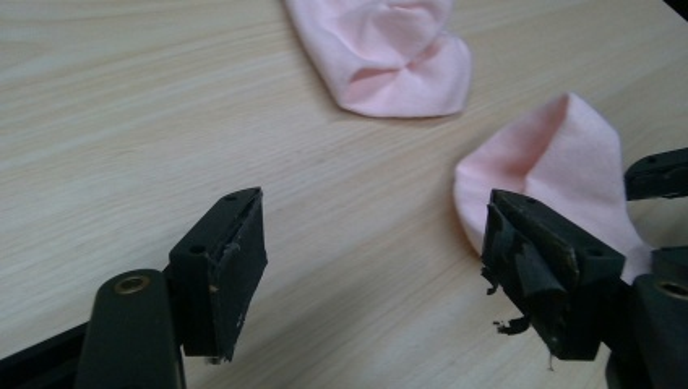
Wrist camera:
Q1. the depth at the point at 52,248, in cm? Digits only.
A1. 11

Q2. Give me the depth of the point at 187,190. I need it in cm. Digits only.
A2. 13

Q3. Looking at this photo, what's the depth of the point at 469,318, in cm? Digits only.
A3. 14

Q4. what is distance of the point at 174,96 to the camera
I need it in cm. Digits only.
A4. 15

